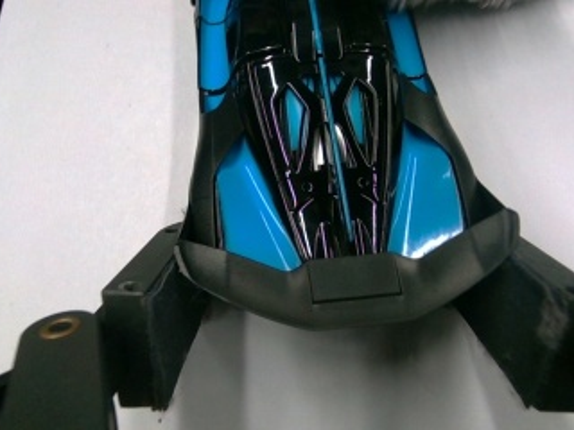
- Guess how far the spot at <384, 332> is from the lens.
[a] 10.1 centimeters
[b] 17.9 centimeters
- [a]
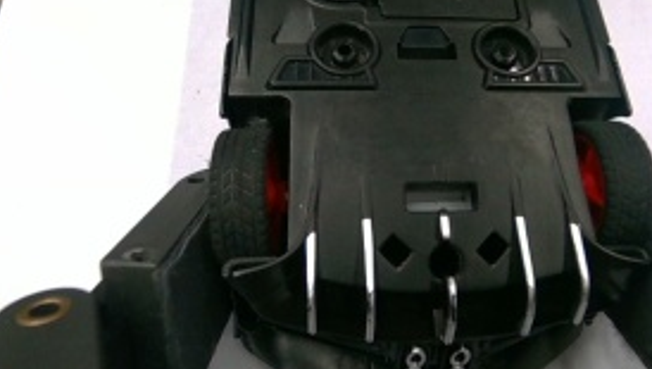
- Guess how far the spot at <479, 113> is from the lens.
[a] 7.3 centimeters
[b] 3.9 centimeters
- [a]
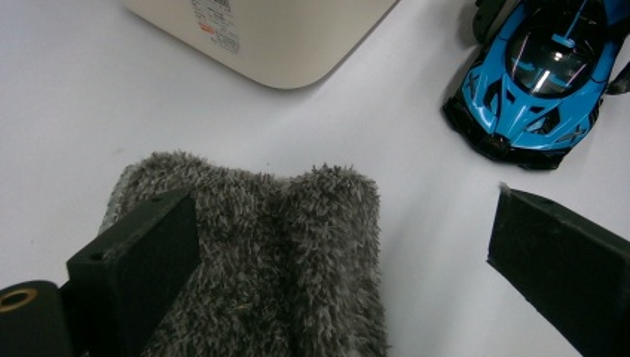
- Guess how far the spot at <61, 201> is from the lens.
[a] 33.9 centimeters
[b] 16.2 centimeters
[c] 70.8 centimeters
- [b]
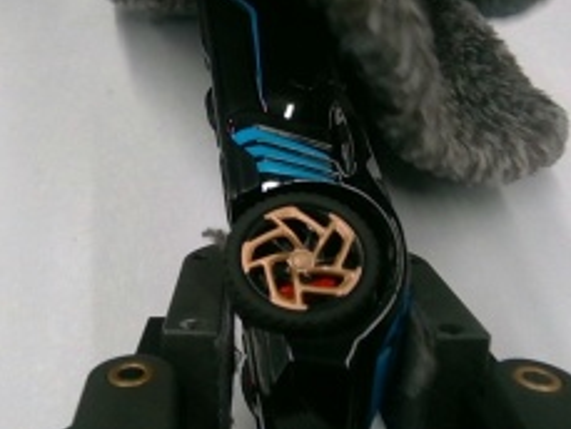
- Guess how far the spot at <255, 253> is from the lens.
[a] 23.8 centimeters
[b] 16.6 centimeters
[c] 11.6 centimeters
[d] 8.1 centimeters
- [d]
